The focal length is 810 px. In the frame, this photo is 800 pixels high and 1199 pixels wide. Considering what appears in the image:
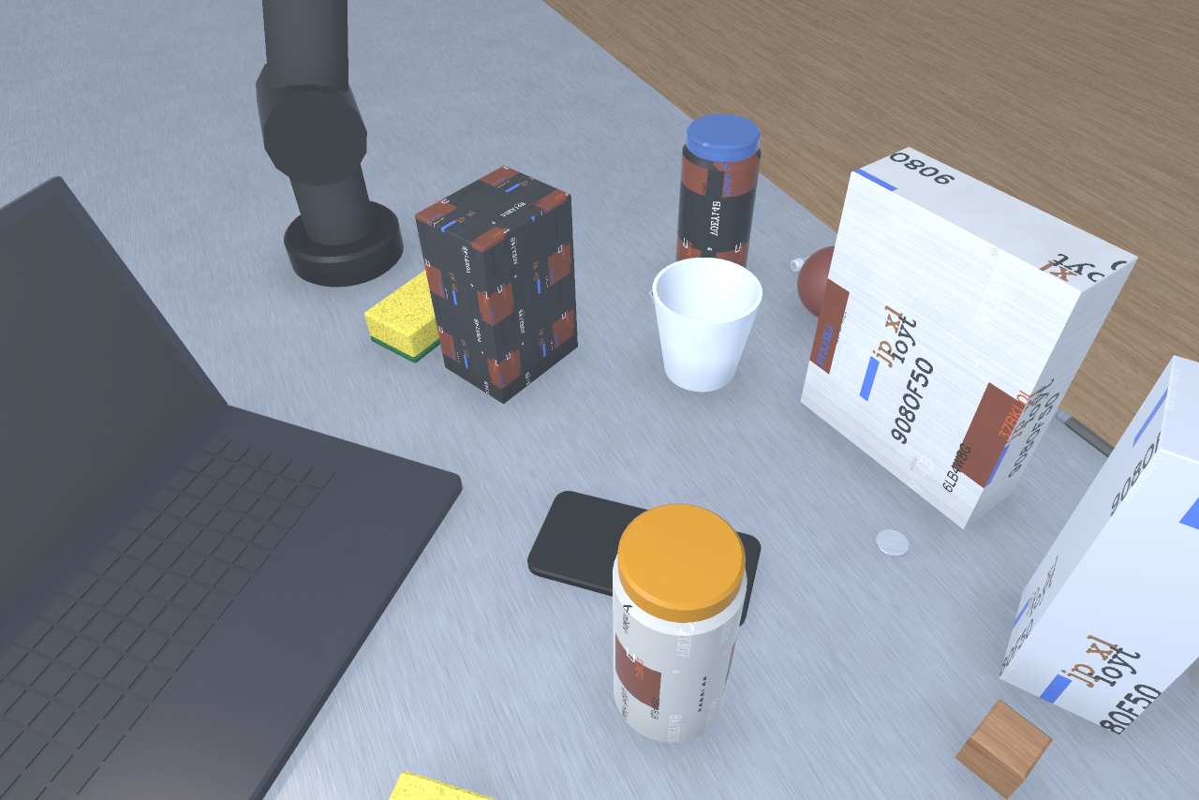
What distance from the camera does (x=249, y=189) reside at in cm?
92.4

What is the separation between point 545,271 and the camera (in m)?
0.633

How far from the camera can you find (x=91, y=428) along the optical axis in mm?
564

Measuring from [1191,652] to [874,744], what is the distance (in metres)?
0.167

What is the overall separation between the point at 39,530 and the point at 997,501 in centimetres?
65.6

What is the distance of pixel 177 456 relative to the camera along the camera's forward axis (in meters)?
0.620

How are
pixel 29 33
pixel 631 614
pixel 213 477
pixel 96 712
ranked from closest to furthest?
pixel 631 614 → pixel 96 712 → pixel 213 477 → pixel 29 33

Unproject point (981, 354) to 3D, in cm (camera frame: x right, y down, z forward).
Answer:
(23.3, -2.8, 49.8)

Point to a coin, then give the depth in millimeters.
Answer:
[892, 542], 566 millimeters

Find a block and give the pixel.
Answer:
(1003, 748)

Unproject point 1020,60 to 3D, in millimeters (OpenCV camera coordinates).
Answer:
(1384, -1117, 2679)

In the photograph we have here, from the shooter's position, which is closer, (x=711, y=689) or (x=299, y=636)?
(x=711, y=689)

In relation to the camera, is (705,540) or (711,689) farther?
(711,689)

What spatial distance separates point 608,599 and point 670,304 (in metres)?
0.260

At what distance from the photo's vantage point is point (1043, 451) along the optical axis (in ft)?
2.053

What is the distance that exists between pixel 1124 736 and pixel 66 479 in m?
0.683

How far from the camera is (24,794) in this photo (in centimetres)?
44.4

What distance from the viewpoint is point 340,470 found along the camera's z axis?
1.993 ft

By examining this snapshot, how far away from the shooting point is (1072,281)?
1.428 feet
